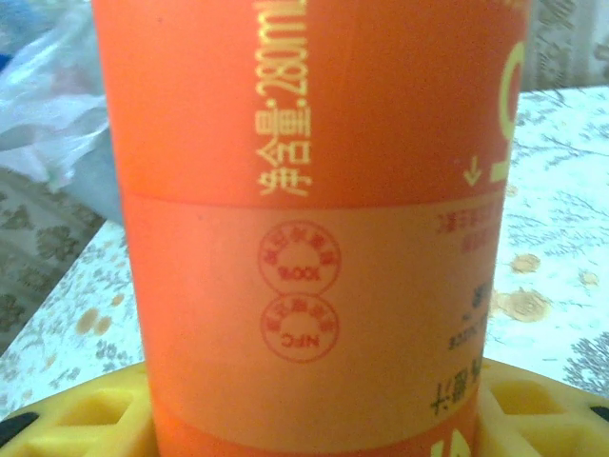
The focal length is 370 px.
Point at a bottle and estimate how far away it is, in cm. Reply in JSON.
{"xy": [311, 147], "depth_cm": 4.2}
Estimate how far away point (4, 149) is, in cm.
32.8
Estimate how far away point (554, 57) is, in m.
0.405
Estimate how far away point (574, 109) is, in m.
0.383
